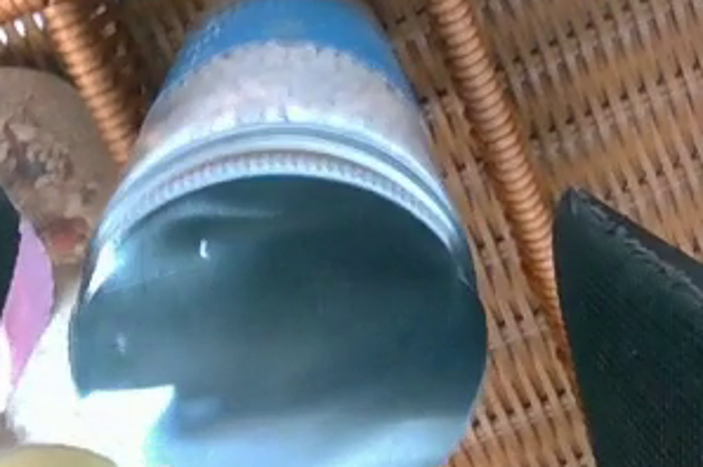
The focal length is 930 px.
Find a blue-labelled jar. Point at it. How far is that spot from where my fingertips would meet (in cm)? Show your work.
Where the fingertips would meet: pixel (278, 199), depth ≈ 14.9 cm
Blue-labelled jar: pixel (277, 333), depth ≈ 12.3 cm
Ahead = object depth - fingertip depth = 12.3 - 14.9 = -2.6 cm
Right of the fingertips ≈ 0.1 cm
Down from the fingertips ≈ 1.5 cm
Total distance = √(ahead² + right² + down²) = √((-2.6)² + 0.1² + 1.5²) = 3.0 cm
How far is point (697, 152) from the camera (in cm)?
27.8
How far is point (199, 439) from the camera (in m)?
0.13
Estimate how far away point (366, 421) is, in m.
0.13
